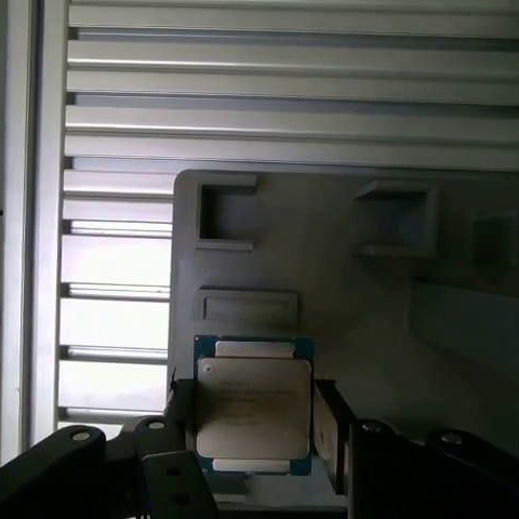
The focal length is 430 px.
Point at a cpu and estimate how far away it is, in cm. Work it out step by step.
Location: (254, 415)
Edges: (251, 472), (253, 338)
Apparent size = sqrt((253 - 251)^2 + (472 - 338)^2) = 134 px
Actual size ≈ 4.9 cm
Depth = focal length * actual size / apparent size = 430 * 4.9 / 134 = 15.7 cm
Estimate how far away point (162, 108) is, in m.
0.262
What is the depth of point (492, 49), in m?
0.255
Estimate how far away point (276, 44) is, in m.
0.258
